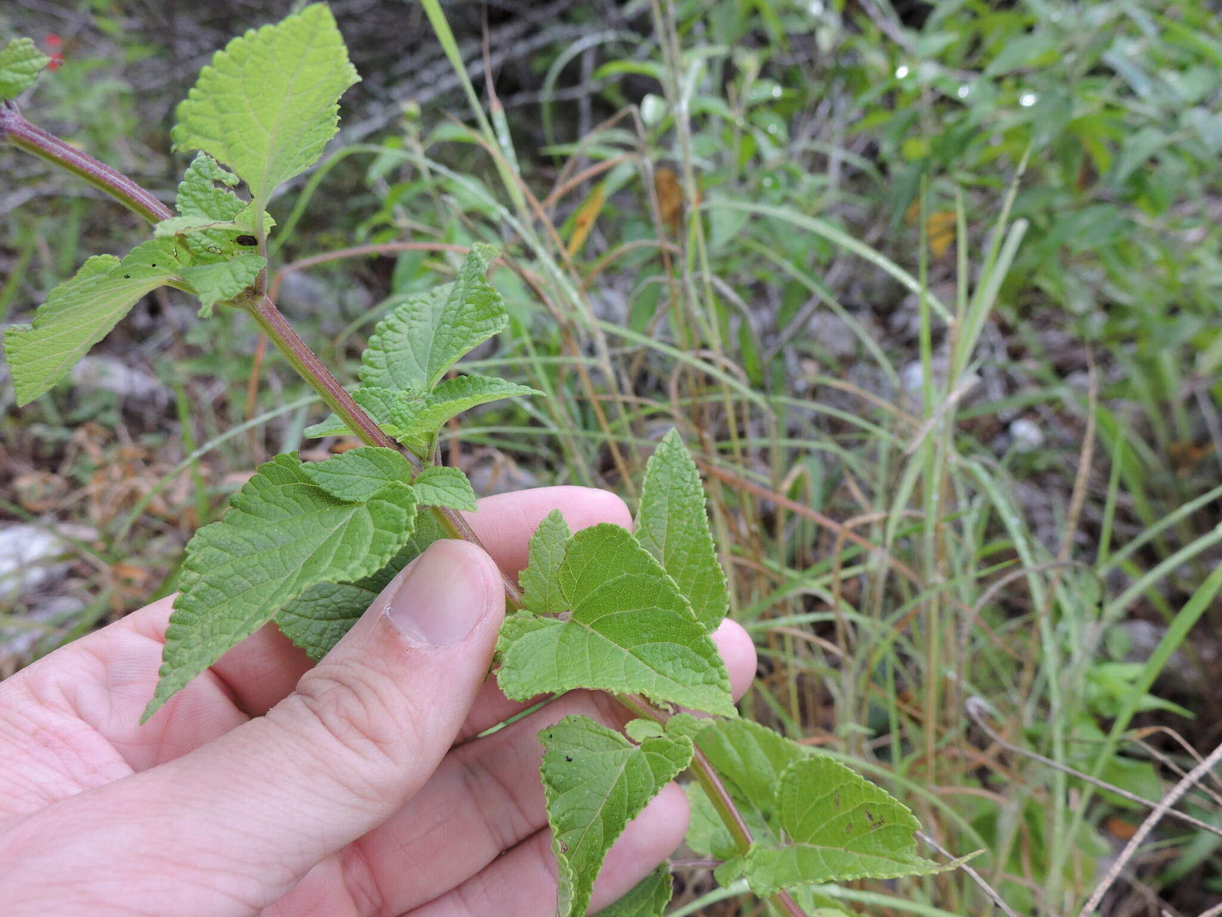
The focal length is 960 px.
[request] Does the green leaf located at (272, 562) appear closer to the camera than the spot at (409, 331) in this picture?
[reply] Yep.
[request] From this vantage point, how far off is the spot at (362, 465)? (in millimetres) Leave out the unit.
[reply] 132
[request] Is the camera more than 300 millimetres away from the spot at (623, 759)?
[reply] Nope.
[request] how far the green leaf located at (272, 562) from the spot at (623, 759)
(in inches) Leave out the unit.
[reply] 2.3
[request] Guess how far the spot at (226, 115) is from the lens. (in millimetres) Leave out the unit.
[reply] 116
